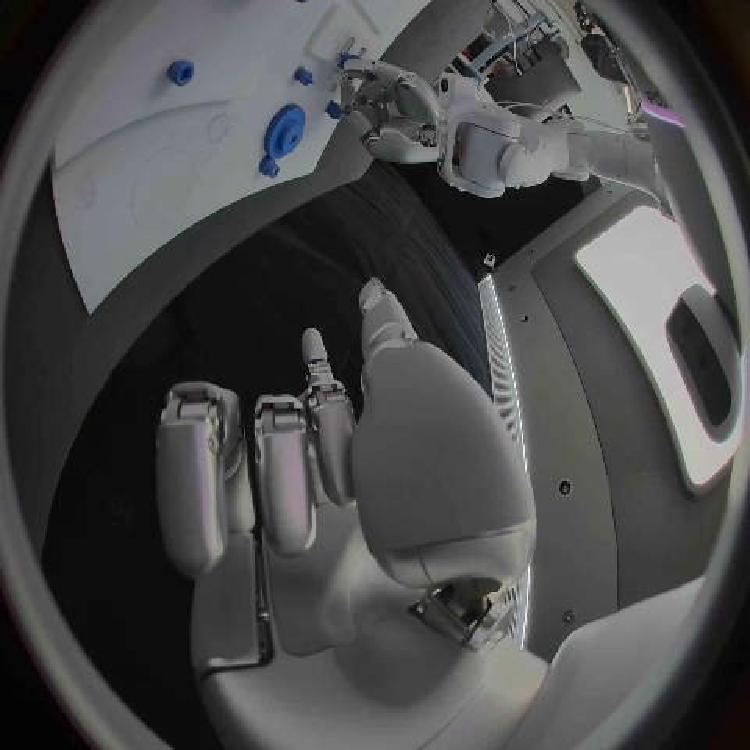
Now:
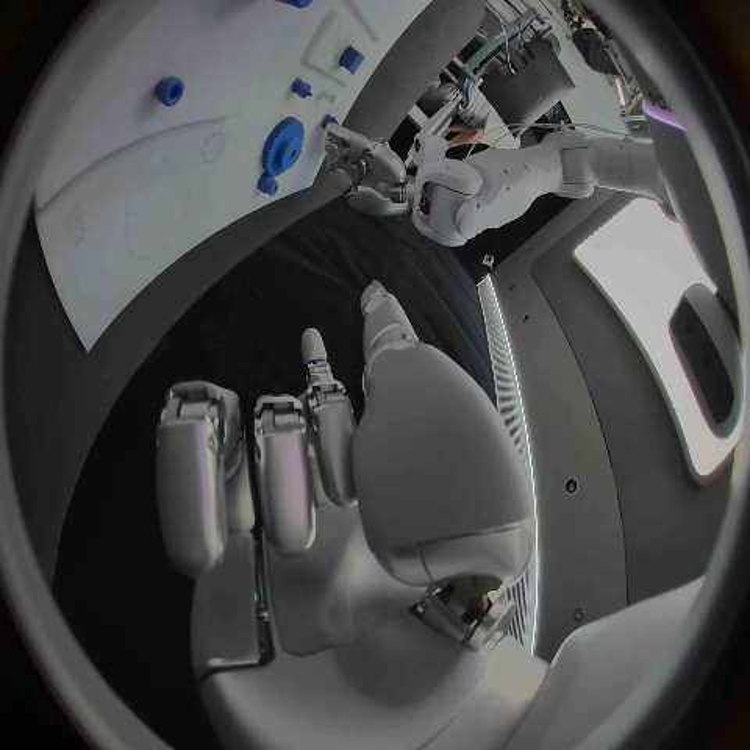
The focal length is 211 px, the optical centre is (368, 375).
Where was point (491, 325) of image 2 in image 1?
[490, 326]
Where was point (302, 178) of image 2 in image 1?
[303, 164]
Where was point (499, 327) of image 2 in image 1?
[498, 327]
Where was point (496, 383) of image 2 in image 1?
[493, 383]
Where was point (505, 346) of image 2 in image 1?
[503, 345]
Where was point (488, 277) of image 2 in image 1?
[489, 276]
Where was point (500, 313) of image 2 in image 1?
[500, 314]
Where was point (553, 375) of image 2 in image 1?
[551, 378]
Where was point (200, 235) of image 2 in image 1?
[203, 211]
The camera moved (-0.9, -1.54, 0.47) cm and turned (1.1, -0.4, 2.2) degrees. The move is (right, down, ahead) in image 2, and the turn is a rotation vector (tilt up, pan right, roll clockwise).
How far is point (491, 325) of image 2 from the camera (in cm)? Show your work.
Same point in image 1: (490, 326)
Lens distortion: too large to triangulate
Estimated depth ~ 221.7 cm
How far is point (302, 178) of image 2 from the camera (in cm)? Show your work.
Same point in image 1: (303, 164)
Lens distortion: too large to triangulate
Estimated depth ~ 29.1 cm
